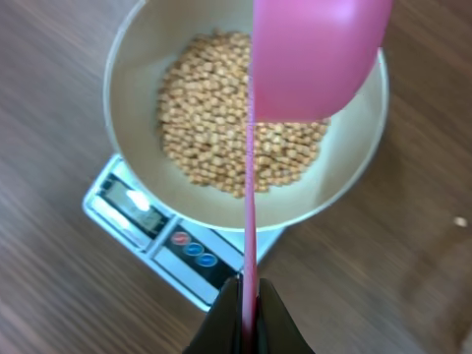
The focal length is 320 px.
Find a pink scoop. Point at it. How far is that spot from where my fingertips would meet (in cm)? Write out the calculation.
Where the fingertips would meet: pixel (248, 293), depth ≈ 9.5 cm
Pink scoop: pixel (317, 35), depth ≈ 10.8 cm
Forward = object depth − fingertip depth = 10.8 − 9.5 = 1.3 cm
Right of the fingertips ≈ 2.3 cm
Down from the fingertips ≈ -8.3 cm
Straight-line distance = √(forward² + right² + down²) = √(1.3² + 2.3² + (-8.3)²) = 8.7 cm
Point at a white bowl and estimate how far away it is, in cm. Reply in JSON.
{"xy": [161, 24], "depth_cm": 21.3}
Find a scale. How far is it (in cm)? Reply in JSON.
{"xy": [192, 254], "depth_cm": 26.8}
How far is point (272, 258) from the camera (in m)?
0.282
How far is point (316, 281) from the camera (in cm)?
28.0
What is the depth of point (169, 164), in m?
0.233
